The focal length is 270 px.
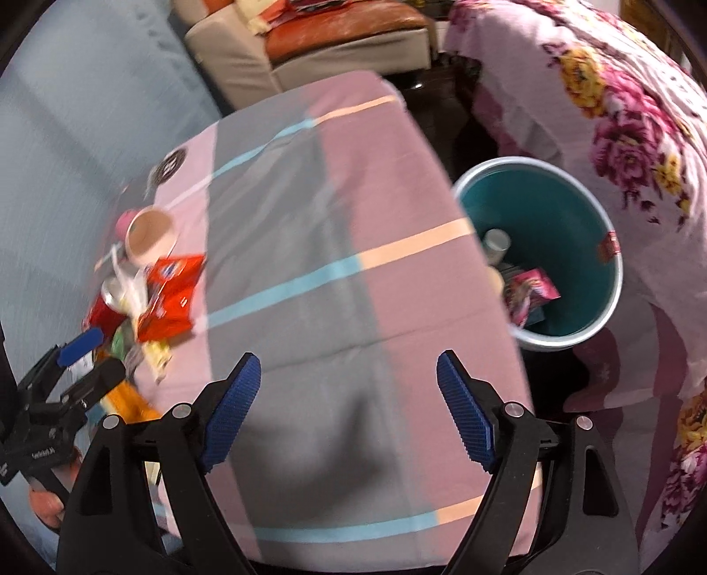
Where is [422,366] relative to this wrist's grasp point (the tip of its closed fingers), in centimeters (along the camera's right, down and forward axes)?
(5.0, 2.0, 5.0)

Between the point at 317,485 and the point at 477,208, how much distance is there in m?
0.38

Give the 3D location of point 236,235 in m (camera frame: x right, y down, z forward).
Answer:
(-0.118, -0.053, 0.264)

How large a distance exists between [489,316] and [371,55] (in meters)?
1.11

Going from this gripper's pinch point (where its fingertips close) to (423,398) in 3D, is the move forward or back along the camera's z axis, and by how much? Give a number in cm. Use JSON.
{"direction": "forward", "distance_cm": 4.3}

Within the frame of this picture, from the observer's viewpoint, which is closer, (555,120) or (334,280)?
(334,280)

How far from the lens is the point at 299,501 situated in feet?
0.53

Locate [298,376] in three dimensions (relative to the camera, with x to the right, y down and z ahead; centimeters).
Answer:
(-3.9, 6.9, 19.8)

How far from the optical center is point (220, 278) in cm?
24.9

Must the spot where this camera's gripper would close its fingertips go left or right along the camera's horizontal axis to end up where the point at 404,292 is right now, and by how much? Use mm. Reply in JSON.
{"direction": "right", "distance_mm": 40}

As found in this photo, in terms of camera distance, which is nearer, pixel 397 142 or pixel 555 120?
pixel 397 142

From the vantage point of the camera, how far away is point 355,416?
178 millimetres

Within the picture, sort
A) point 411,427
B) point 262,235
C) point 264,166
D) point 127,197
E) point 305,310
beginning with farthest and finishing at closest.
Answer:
point 127,197 > point 264,166 > point 262,235 > point 305,310 > point 411,427

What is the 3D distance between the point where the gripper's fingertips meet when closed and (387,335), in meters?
0.07

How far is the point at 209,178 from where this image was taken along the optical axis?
315 millimetres

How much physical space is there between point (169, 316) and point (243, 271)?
0.276 ft

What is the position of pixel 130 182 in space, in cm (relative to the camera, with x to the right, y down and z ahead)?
(-53.0, -25.1, 46.3)

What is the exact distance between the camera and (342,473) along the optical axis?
0.17 m

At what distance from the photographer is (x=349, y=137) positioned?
0.27 meters

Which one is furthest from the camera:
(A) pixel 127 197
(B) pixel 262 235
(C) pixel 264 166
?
(A) pixel 127 197

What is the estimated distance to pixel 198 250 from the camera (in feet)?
0.90

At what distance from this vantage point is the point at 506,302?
0.37m

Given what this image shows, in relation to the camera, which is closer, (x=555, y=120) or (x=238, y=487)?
(x=238, y=487)

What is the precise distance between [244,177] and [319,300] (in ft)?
0.63

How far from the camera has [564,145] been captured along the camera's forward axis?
30.6cm

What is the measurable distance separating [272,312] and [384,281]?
0.10m

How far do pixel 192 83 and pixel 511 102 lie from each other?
1.03 metres
